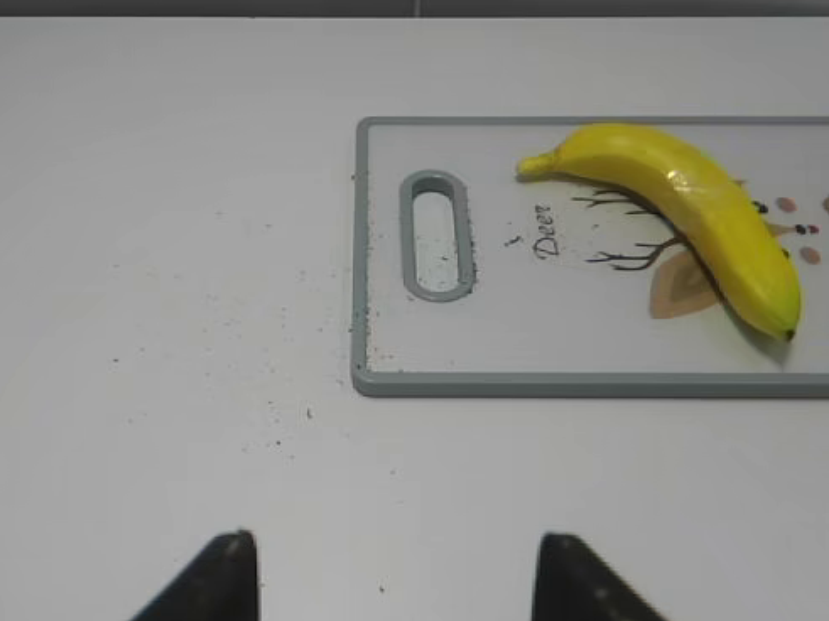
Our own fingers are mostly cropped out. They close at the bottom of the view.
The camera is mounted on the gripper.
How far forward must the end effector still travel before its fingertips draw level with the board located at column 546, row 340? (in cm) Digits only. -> 30.8
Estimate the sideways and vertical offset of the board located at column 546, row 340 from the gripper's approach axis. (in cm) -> 8.2 to the right, 6.0 down
